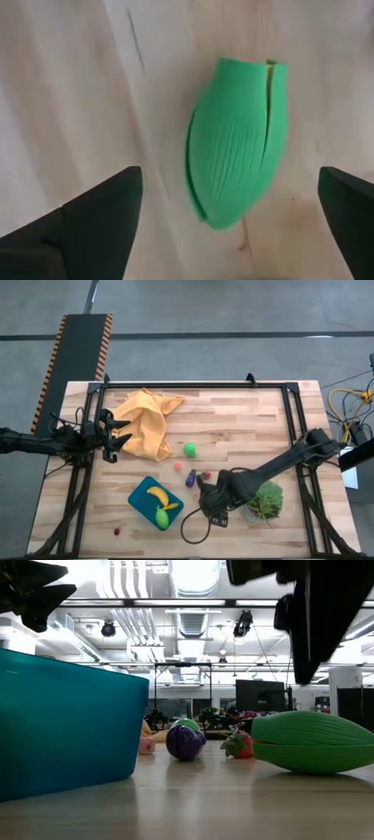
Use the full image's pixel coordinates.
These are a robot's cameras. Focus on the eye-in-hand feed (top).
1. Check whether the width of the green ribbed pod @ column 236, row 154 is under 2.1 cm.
No.
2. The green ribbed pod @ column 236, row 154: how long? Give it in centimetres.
8.0 cm.
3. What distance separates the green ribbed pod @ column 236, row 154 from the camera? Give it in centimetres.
13.9 cm.
